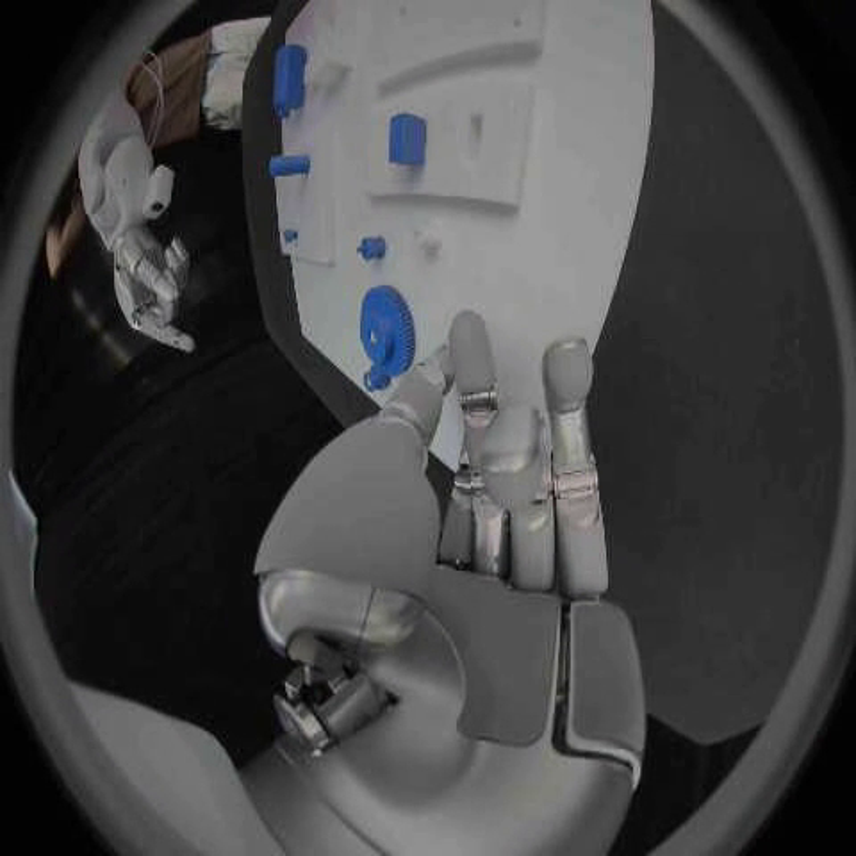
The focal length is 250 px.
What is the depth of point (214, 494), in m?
0.577
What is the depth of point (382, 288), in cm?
17.2
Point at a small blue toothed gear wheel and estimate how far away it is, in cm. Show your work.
Position in the image: (387, 330)
Opposite edges: (387, 286), (387, 386)
Size in pixels = 386 - 286 = 100 px
True size ≈ 7.6 cm
Distance = focal length × true size / size in pixels = 250 × 7.6 / 100 = 19.0 cm
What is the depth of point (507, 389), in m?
0.144
